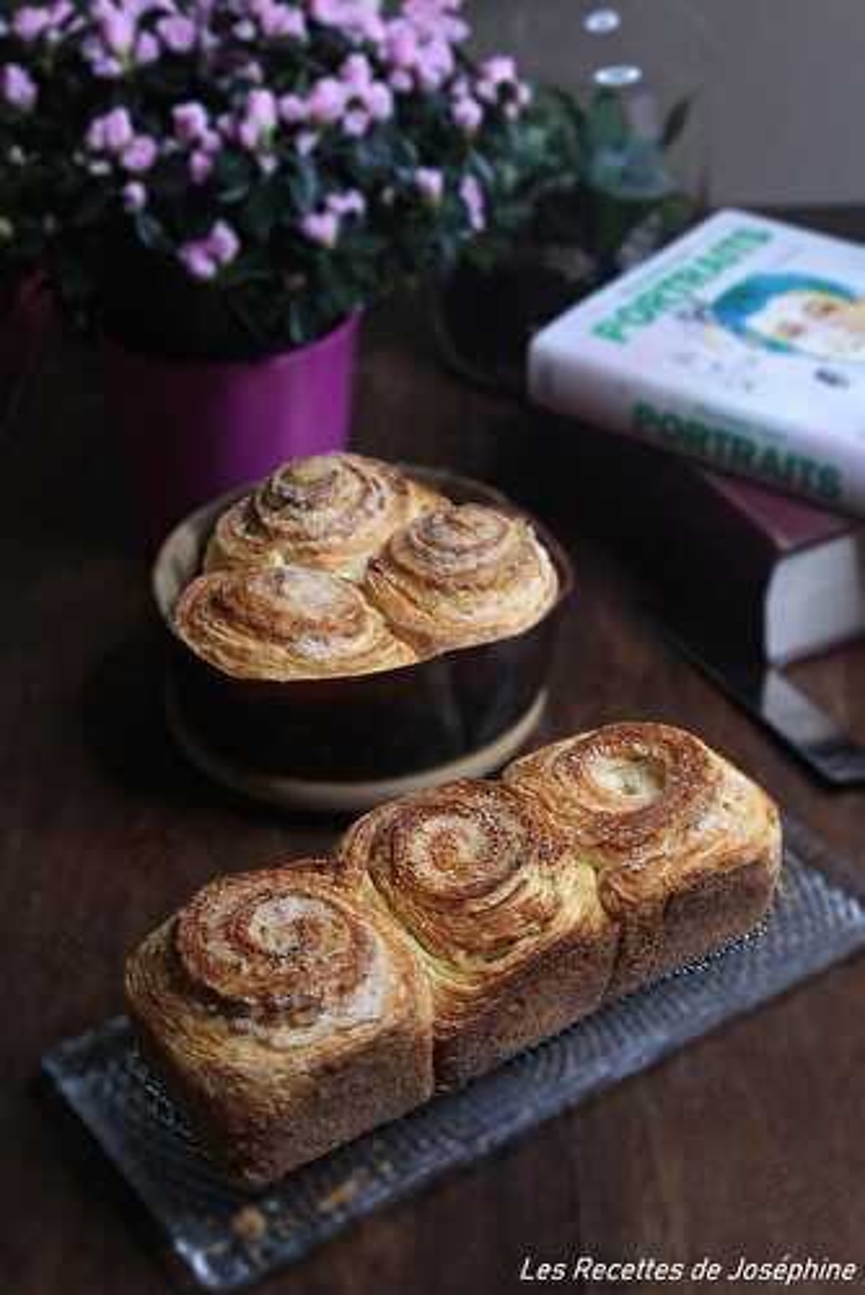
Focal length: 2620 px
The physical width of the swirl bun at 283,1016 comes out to 3.6 in.
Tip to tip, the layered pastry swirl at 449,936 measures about 9.0 in.
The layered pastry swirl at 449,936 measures 3.7 in across.
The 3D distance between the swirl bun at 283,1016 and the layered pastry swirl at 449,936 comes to 2.7 in.
